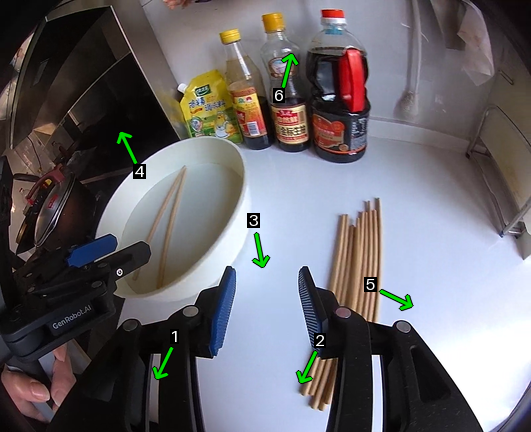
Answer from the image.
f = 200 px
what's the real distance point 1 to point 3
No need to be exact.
23 centimetres
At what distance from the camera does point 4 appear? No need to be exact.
38 centimetres
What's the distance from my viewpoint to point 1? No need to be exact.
20 centimetres
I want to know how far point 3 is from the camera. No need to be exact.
27 centimetres
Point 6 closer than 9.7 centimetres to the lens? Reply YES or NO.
NO
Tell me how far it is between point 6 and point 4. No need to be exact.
44 centimetres
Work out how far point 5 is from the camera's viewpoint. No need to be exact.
19 centimetres
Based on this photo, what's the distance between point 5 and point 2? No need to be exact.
16 centimetres
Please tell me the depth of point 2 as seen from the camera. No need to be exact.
18 centimetres
